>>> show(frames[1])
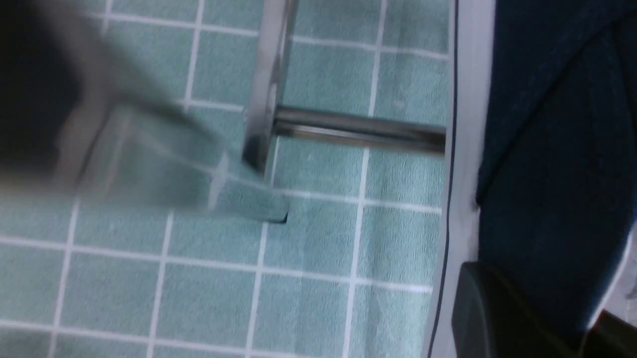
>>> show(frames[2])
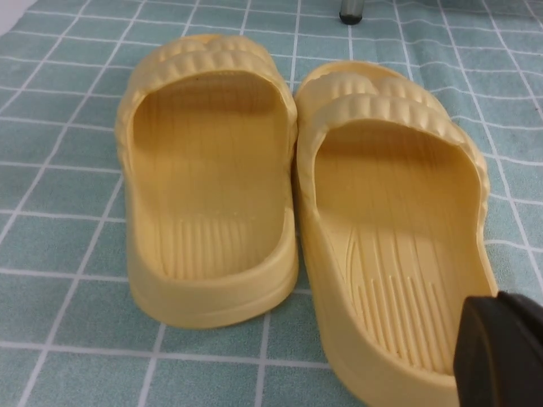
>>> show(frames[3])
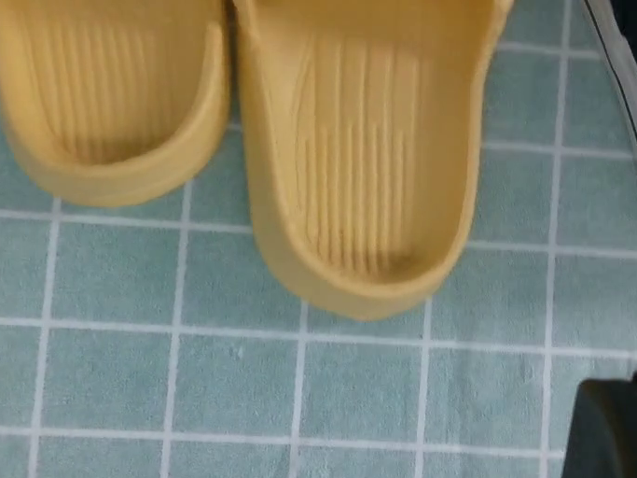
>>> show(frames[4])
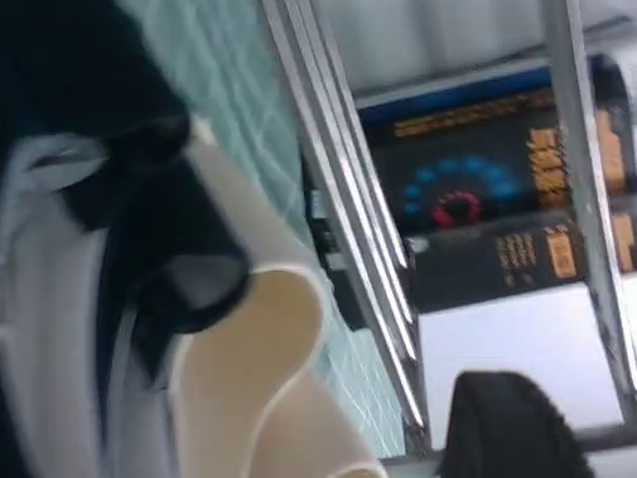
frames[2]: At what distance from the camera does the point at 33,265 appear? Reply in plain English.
I'd estimate 0.268 metres.

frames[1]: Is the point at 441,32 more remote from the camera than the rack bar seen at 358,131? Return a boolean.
true

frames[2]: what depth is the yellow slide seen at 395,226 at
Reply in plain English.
Close to 0.272 metres.

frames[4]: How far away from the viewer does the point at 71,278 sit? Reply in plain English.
About 0.309 metres.

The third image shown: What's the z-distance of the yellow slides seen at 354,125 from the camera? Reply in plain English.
Looks like 0.312 metres.

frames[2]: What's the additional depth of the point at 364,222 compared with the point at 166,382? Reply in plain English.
Just about 0.051 metres.

